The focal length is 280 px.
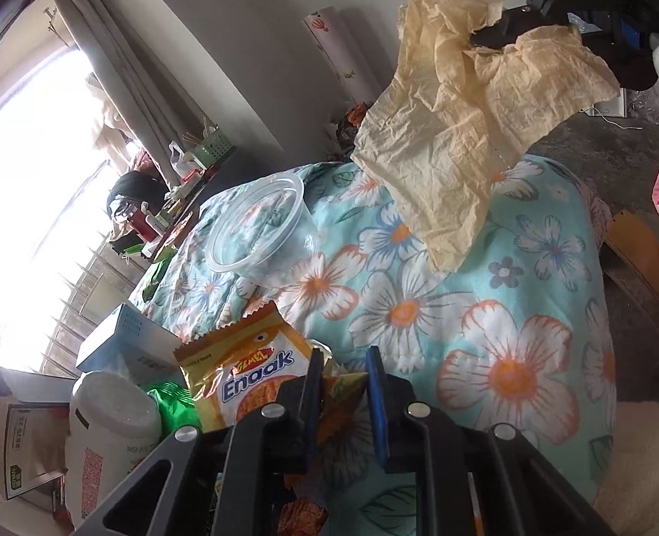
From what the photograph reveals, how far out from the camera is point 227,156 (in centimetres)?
121.4

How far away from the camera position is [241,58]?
1.062 m

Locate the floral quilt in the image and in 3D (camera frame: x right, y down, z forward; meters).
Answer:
[514, 362], at (0.076, 0.037, 0.093)

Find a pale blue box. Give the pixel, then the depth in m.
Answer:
(125,343), 0.187 m

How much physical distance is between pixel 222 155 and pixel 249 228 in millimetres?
1152

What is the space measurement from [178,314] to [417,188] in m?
0.256

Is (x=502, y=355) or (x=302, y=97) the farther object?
(x=302, y=97)

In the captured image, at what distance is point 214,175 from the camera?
1.128 m

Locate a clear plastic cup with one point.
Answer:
(258, 229)

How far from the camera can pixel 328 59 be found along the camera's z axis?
1.187 meters

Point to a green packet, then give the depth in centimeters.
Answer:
(175,403), 15.2 centimeters

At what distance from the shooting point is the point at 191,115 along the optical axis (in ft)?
4.058

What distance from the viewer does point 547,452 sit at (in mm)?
65

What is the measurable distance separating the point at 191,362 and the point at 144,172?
1.726 m

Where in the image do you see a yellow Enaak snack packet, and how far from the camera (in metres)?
[244,376], 0.118 metres

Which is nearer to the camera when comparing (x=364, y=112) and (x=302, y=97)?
(x=364, y=112)

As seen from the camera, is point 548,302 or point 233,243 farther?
point 233,243

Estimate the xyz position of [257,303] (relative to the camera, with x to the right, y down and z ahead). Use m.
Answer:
(-0.057, 0.027, 0.215)

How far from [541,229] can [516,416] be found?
0.103 meters

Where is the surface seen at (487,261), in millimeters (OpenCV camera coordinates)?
(79, -4, 126)

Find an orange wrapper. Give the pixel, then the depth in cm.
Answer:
(301, 520), 8.7 cm

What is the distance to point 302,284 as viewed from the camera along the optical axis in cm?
20.0

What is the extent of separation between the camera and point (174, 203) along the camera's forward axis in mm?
1097
